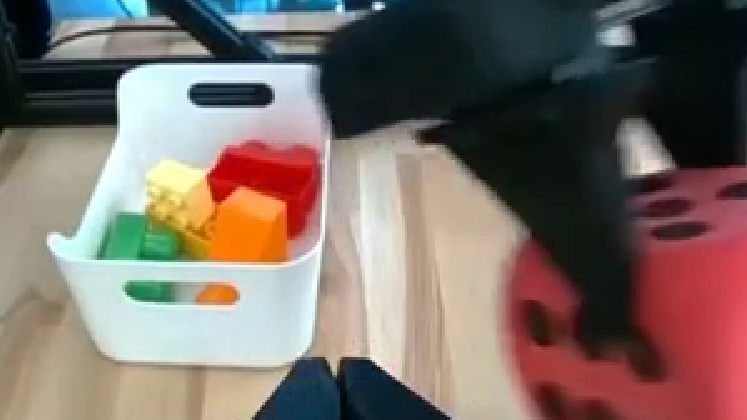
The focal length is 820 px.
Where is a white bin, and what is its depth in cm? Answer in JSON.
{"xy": [251, 333], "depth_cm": 42.2}
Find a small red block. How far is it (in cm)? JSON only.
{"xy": [278, 171], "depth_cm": 50.8}
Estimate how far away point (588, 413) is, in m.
0.245
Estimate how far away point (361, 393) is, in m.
0.093
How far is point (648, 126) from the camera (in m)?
0.275
